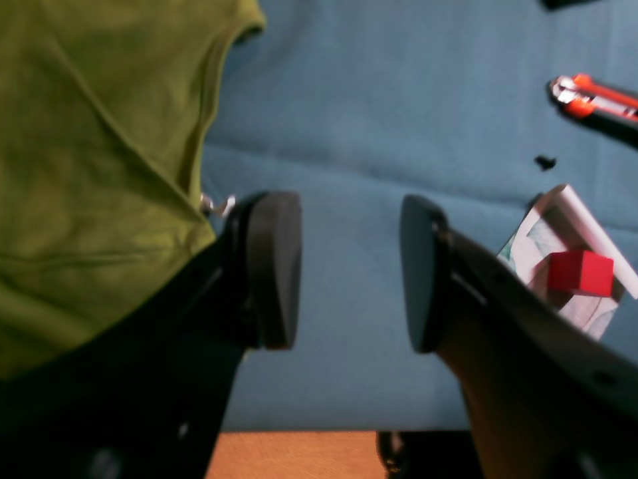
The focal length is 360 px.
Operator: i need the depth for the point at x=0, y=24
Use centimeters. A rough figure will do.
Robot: 20 cm
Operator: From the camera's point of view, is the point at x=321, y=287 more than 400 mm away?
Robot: no
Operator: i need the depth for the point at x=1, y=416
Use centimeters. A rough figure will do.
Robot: 5 cm
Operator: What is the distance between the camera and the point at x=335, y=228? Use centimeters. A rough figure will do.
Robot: 24 cm
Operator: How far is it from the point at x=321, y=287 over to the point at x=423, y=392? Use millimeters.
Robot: 103 mm
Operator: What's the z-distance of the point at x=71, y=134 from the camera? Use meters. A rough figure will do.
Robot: 0.21 m
